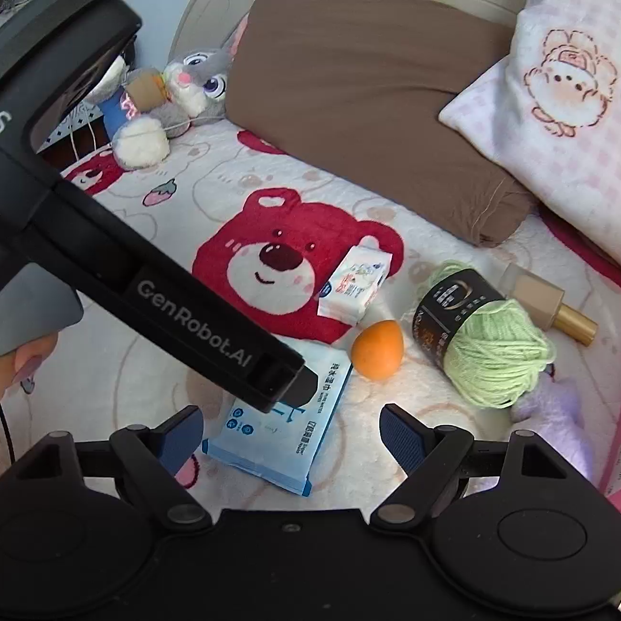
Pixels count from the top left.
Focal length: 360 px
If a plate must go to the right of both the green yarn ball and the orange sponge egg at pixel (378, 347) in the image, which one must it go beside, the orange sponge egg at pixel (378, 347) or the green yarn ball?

the green yarn ball

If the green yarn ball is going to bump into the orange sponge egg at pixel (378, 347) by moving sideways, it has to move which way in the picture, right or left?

left

